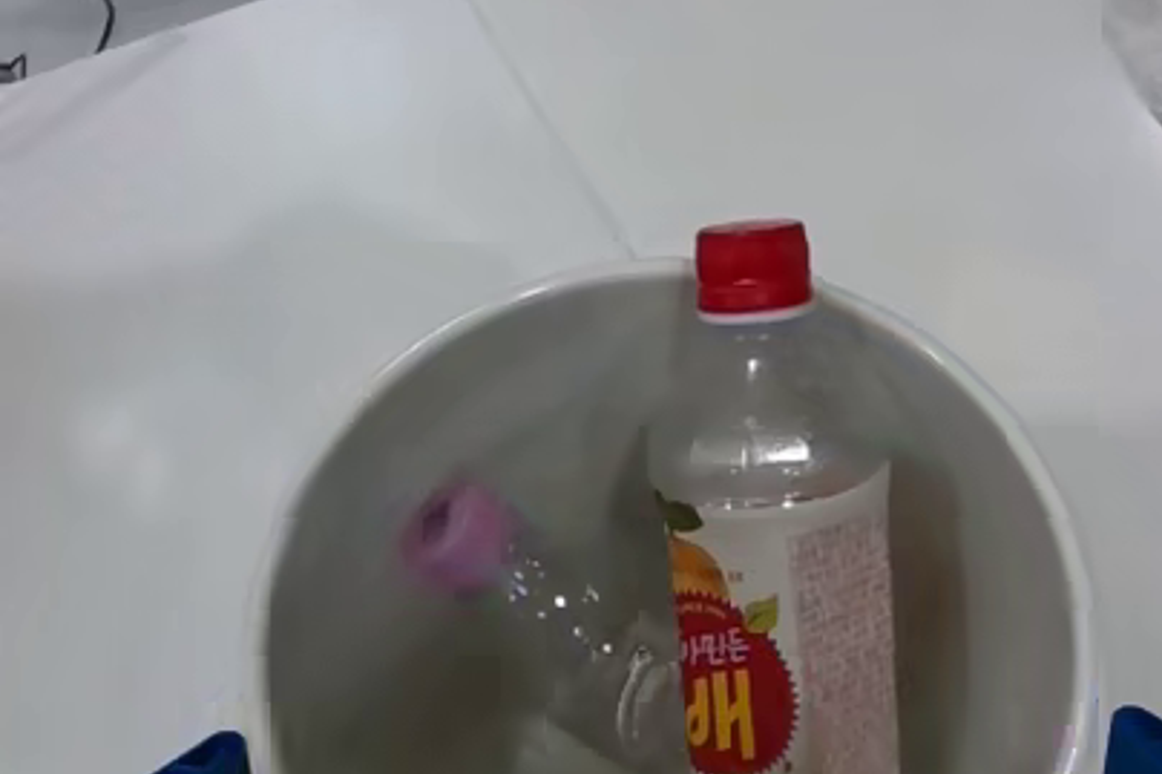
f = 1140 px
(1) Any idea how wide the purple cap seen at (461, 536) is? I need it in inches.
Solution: 1.2 in
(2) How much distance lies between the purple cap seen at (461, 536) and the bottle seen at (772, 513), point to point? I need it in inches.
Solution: 3.7 in
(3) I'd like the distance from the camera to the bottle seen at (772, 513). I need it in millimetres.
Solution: 295 mm
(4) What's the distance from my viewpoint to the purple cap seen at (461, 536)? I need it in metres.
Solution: 0.328 m
